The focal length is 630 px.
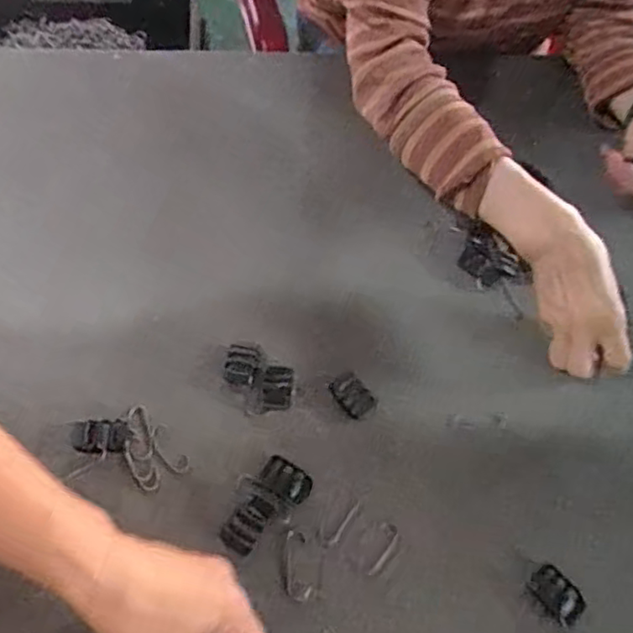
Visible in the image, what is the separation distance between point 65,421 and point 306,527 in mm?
193

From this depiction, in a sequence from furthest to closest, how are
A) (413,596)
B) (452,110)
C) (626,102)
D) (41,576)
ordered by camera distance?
1. (626,102)
2. (452,110)
3. (413,596)
4. (41,576)

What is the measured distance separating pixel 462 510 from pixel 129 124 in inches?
20.11

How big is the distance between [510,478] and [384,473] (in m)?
0.097

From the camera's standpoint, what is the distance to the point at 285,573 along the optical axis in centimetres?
43.2

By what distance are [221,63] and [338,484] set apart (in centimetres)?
48.7

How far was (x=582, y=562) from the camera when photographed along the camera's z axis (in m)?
0.449

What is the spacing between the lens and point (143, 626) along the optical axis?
12.02 inches

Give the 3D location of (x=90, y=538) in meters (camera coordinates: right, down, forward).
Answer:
(-0.108, 0.106, 0.303)

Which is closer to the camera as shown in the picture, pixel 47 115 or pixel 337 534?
pixel 337 534

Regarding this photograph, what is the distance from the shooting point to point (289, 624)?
41.7cm

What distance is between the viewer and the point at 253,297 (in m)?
0.574

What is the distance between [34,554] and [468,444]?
319 millimetres

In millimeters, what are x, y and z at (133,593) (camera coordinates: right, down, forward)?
(-88, 133, 304)

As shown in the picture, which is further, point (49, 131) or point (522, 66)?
point (522, 66)

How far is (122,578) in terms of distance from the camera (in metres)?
0.304

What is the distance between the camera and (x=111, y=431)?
1.543 ft

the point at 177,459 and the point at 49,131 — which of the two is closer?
the point at 177,459

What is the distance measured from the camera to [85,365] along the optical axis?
0.499m

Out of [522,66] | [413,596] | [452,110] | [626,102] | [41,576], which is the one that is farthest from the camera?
[522,66]

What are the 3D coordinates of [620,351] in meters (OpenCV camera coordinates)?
(0.243, 0.028, 0.506)

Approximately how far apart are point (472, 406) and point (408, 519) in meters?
0.110

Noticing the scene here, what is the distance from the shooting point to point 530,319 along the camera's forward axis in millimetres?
548
